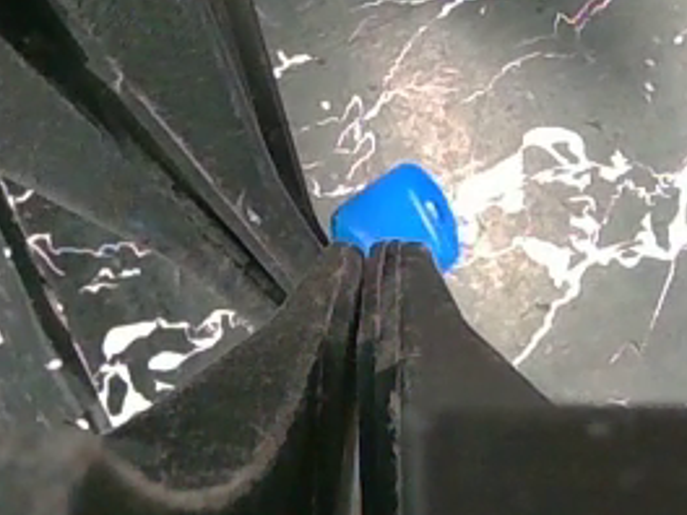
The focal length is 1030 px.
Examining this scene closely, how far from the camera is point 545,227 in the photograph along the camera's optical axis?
34.6 cm

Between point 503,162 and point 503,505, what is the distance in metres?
0.31

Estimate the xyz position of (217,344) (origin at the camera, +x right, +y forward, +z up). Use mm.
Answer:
(-47, 397, -32)

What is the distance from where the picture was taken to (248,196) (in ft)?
0.52

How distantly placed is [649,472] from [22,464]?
0.02 metres

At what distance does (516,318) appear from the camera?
0.36 m

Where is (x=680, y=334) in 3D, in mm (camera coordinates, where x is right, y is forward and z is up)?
(113, 340, -26)

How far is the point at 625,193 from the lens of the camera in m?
0.33

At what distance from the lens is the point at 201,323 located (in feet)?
1.31

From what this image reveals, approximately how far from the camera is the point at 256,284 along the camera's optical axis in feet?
0.55

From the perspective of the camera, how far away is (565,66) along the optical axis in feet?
1.08

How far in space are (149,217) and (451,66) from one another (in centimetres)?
20.6

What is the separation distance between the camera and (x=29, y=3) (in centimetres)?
14.0

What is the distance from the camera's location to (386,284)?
5.15 inches

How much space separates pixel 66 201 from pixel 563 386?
24.3cm

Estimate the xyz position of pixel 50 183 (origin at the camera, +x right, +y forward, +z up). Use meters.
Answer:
(-0.041, 0.148, 0.011)
